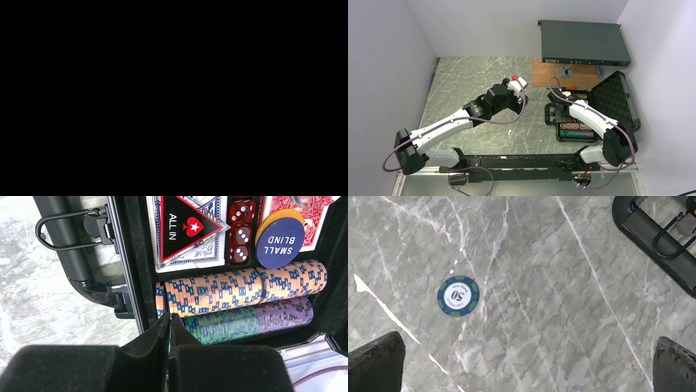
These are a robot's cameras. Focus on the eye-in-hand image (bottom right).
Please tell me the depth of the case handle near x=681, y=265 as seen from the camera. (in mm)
380

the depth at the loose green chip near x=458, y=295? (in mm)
407

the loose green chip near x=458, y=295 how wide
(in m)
0.04

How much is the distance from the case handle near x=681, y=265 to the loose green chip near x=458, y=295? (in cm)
21

